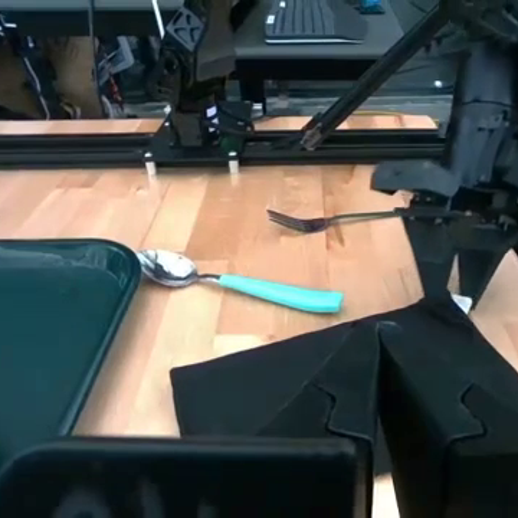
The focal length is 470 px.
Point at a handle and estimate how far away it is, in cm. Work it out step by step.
Location: (314, 301)
Edges: (221, 284), (340, 304)
Size in pixels = sqrt((340 - 221)**2 + (304 - 284)**2) = 121 px
True size ~ 10.9 cm
Distance = focal length * true size / size in pixels = 470 * 10.9 / 121 = 42.3 cm
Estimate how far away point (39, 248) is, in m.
0.44
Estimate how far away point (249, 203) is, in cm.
53.9
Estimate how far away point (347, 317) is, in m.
0.39
